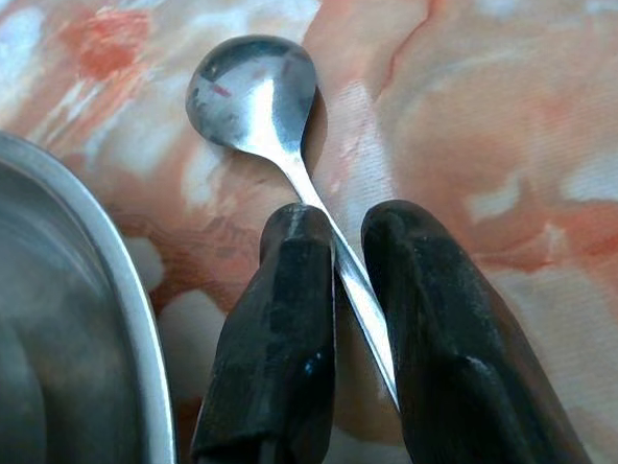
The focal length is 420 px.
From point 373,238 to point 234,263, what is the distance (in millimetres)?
39

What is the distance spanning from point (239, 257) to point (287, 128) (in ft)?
0.147

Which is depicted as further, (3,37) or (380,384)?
(3,37)

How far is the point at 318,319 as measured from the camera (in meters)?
0.062

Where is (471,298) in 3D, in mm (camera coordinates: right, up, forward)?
(25, -10, 65)

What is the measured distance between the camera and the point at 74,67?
0.175 m

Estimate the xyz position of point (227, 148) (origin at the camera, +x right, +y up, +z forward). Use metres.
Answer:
(-0.027, 0.027, 0.138)

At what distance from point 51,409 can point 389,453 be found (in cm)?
8.1

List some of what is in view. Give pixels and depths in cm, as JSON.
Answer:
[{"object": "metal spoon", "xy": [253, 92], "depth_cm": 14.0}]

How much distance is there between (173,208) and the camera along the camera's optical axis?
12.6 cm

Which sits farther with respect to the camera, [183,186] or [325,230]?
[183,186]

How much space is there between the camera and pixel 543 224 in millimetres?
97

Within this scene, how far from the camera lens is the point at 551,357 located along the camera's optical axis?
0.085 metres

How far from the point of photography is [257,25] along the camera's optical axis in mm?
149

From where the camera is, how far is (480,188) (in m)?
0.105

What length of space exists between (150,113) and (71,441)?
4.00 inches

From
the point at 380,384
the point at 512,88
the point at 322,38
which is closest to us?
the point at 380,384

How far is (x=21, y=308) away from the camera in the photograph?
11.9 centimetres
